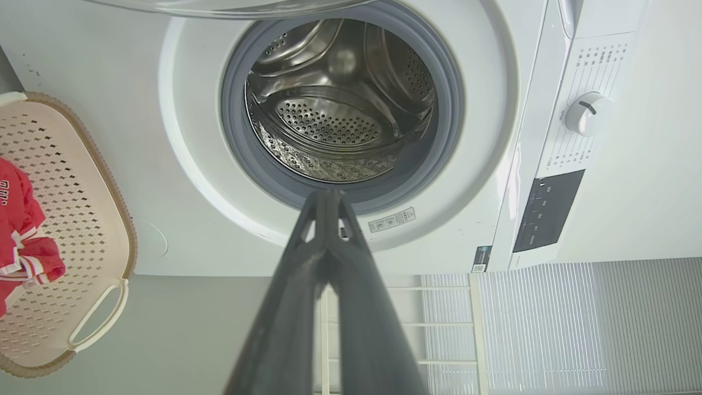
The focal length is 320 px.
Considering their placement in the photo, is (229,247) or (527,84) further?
(229,247)

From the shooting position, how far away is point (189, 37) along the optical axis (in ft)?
1.309

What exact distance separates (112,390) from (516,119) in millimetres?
877

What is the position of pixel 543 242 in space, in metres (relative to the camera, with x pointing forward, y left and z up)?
(0.592, -0.341, -0.080)

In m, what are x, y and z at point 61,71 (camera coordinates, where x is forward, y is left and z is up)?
(0.409, 0.407, 0.177)

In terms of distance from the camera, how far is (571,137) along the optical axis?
1.540 ft

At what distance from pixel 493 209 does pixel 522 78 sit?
207mm

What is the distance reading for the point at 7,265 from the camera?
32.8cm

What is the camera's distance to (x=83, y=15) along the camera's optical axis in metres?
0.369

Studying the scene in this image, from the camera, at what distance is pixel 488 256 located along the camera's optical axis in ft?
1.930

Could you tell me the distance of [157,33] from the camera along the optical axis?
0.380 meters

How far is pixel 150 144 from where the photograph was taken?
1.541 ft

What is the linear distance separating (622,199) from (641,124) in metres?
0.144

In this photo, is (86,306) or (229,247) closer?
(86,306)

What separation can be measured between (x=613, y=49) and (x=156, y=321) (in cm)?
100.4

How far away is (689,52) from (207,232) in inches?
30.10

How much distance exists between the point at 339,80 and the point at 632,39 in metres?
0.564

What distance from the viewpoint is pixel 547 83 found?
417 millimetres

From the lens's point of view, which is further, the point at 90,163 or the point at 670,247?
the point at 670,247

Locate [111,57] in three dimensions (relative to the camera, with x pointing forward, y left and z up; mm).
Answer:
(398, 320, 187)

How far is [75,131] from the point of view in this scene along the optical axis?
1.306ft
